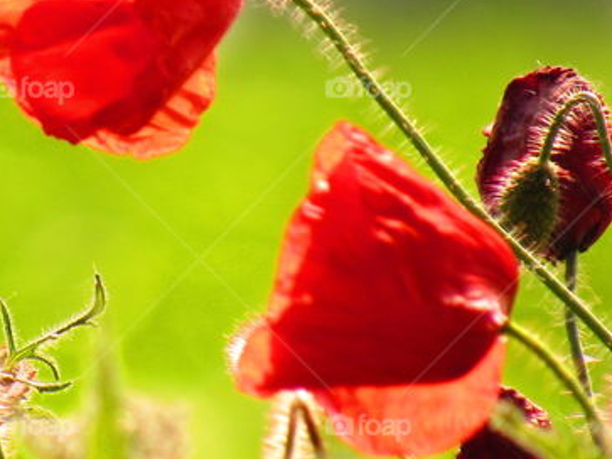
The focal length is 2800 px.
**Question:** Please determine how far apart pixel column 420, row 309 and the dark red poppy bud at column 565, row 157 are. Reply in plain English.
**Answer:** 9.9 centimeters

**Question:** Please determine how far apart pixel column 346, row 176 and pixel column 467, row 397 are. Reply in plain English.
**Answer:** roughly 3.7 centimeters

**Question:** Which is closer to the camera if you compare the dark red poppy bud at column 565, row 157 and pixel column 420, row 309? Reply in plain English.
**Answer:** Should be pixel column 420, row 309.

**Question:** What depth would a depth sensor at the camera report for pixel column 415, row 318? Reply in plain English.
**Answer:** I'd say 40.6 centimeters.

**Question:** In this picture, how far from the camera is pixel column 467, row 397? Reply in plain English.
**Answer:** It's about 40.4 centimeters away.

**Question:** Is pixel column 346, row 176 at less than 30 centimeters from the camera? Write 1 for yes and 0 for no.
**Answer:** 0

